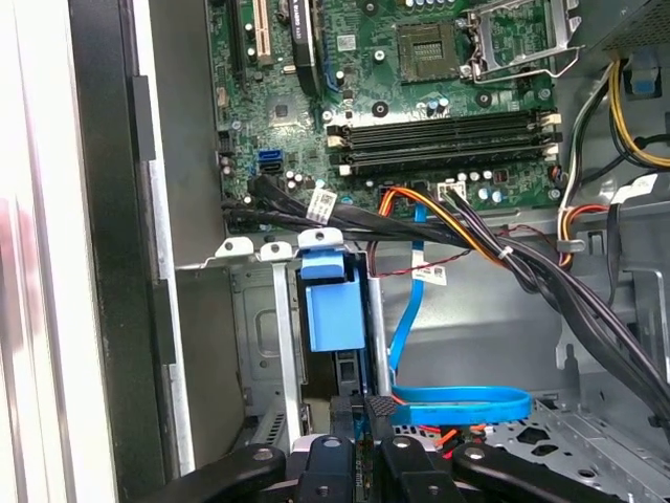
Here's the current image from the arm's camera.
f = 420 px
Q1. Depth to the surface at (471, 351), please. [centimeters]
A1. 31.6 centimeters

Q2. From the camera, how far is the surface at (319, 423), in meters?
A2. 0.168 meters

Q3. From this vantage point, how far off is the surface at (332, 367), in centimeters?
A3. 16.7 centimeters

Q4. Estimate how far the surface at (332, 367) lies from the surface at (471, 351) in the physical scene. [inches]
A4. 7.3 inches

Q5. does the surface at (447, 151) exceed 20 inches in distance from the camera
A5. no

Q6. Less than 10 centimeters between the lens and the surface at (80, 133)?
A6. no

